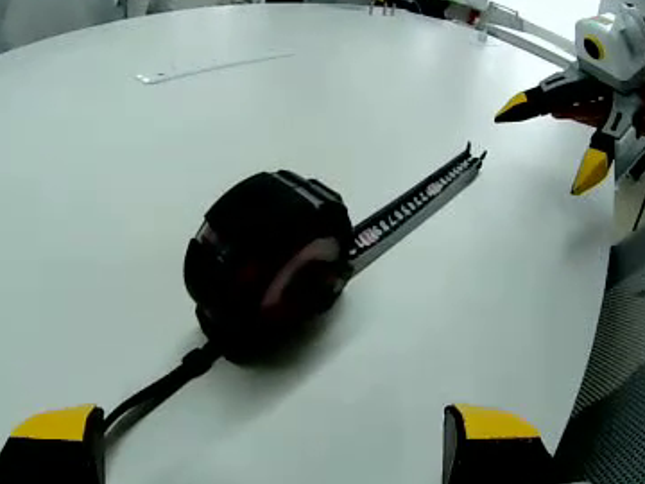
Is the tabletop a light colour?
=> Yes, it's white.
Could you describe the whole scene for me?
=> A dark tape measure lies on a white table with some of its tape pulled out and a strap trailing from the other end. A second robot gripper with yellow-tipped fingers reaches in at the upper right, and a thin pale strip lies farther back. Two more yellow-tipped fingers show along the bottom edge.
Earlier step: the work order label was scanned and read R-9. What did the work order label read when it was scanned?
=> It read R-9.
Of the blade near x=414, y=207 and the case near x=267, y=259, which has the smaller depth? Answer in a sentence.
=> The case sits closer.
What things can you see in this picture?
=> A tape measure with a wrist strap, a flat pale strip, a white table, another robot gripper and the yellow-tipped fingers at the bottom edge.
